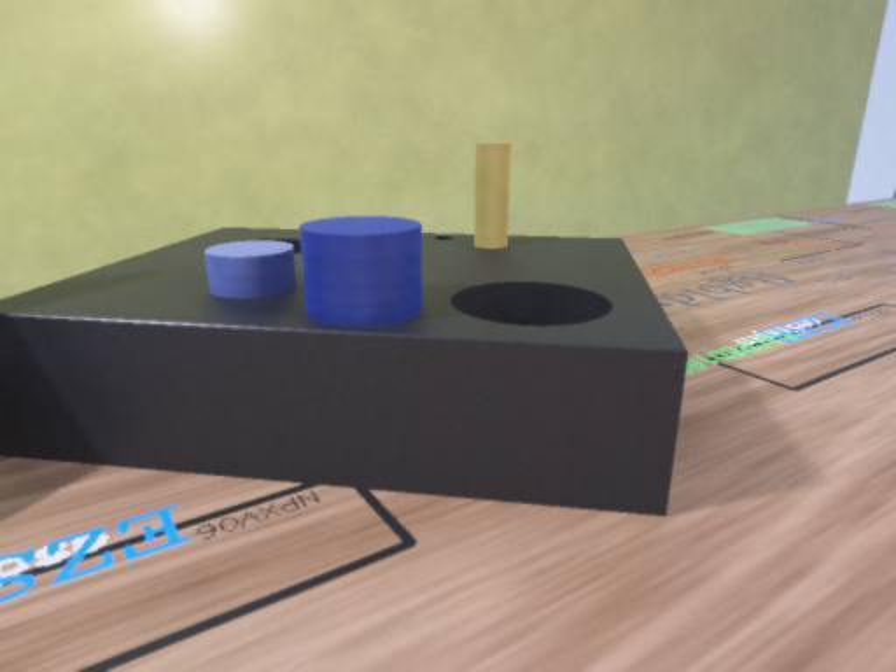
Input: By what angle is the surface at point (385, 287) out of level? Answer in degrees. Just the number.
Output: 90
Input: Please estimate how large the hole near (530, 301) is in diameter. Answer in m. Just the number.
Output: 0.053
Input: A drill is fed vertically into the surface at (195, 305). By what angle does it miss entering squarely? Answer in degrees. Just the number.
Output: 0
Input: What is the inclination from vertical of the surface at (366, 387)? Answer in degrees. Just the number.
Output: 0
